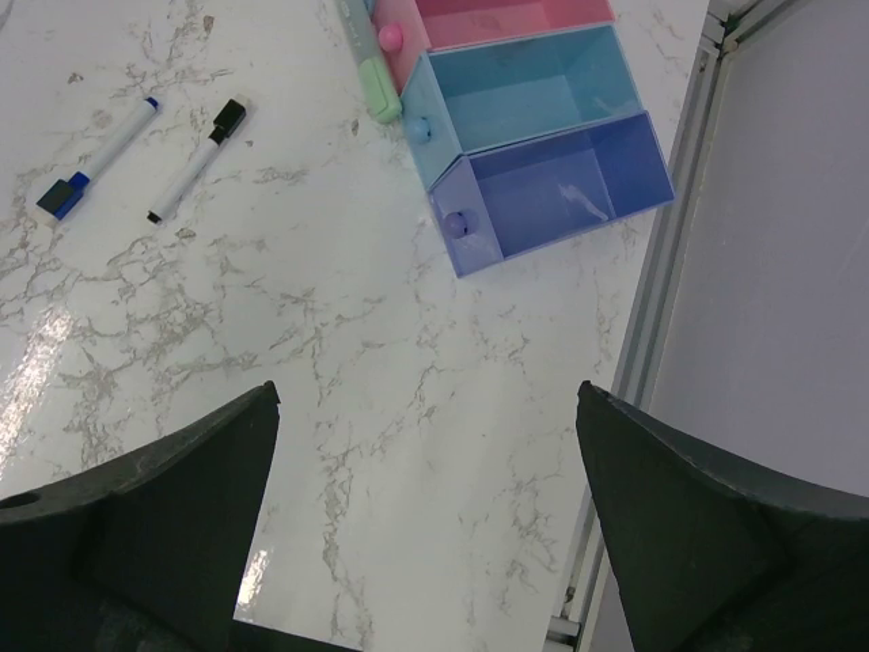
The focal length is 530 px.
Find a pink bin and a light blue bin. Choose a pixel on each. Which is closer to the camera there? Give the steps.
Pink bin: at (412, 26), depth ≈ 36.3 cm
Light blue bin: at (478, 98), depth ≈ 44.7 cm
Depths: 36.3 < 44.7
Answer: pink bin
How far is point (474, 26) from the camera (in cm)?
45.5
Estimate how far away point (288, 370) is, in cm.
37.6
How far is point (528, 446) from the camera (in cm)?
42.2
